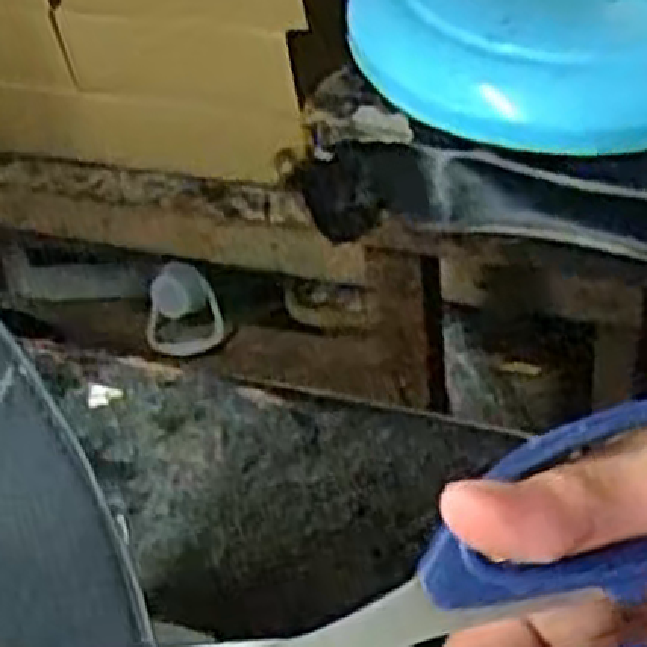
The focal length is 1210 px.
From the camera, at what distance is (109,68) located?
3.366 feet

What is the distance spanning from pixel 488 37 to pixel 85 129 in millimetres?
504

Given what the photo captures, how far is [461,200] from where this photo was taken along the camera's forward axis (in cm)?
71.9

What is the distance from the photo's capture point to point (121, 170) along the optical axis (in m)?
1.129

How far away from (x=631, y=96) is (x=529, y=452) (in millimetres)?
481

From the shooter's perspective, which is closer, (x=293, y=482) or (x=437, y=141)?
(x=293, y=482)

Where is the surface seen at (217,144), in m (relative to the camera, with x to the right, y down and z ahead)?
(-0.093, -0.157, 1.111)

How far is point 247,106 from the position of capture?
1062 mm

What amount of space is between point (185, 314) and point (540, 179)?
25.27 inches

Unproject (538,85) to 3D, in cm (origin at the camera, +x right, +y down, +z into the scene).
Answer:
(12.2, -13.3, 69.7)

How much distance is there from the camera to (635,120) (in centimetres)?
68.4

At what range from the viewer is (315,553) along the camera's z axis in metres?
0.398

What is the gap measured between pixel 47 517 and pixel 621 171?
49.0 cm

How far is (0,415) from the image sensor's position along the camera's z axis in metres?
0.282

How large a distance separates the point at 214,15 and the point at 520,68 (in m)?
0.328

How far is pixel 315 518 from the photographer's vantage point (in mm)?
406

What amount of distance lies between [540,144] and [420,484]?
0.341 m

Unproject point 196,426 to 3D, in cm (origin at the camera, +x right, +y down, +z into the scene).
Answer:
(-4.6, 3.8, 44.6)

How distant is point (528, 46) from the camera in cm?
69.7
